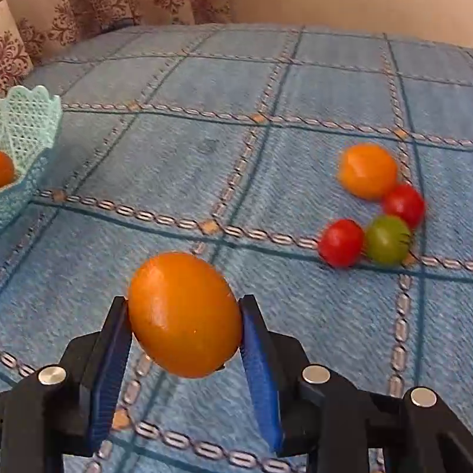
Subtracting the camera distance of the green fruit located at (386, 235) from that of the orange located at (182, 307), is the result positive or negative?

Negative.

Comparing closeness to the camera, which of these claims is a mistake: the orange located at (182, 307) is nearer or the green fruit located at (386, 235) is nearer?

The green fruit is nearer.

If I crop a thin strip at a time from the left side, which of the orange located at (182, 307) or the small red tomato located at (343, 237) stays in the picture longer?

The small red tomato.

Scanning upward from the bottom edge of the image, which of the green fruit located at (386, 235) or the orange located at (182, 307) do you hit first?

The orange.

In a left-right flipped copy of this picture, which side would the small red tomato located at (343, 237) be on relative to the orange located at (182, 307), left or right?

Left.

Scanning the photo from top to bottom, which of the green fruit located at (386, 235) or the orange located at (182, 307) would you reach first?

The green fruit.

